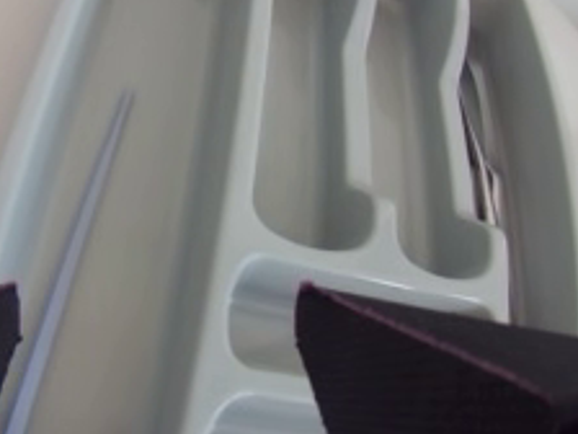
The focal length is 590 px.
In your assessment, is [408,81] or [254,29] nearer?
[254,29]

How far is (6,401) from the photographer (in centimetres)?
19.3

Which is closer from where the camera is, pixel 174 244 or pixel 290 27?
pixel 174 244

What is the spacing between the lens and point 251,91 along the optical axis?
23.9 cm

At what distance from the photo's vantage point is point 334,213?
27.4 cm

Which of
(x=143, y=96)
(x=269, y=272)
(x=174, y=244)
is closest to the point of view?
(x=269, y=272)

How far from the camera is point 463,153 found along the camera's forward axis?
0.32 metres

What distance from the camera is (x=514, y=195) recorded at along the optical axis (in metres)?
0.34

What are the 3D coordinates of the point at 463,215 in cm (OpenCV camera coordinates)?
(9.0, 0.1, 29.3)

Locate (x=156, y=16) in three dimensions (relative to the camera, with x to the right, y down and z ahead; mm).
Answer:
(-71, -109, 302)

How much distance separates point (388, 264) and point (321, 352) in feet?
0.44

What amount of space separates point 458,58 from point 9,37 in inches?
10.07

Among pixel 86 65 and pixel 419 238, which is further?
pixel 419 238

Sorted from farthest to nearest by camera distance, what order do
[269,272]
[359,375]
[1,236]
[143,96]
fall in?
[143,96], [269,272], [1,236], [359,375]

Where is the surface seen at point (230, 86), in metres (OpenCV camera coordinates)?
(-0.025, -0.058, 0.255)

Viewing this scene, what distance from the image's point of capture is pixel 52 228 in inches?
9.10

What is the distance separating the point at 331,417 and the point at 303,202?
189 millimetres

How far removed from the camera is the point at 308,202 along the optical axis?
0.29m

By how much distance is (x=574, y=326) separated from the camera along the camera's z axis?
0.27m

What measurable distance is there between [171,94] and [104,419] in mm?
160

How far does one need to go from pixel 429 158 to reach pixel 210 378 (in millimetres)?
189

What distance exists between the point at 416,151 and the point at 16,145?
0.22 m

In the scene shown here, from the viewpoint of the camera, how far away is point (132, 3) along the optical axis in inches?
11.78
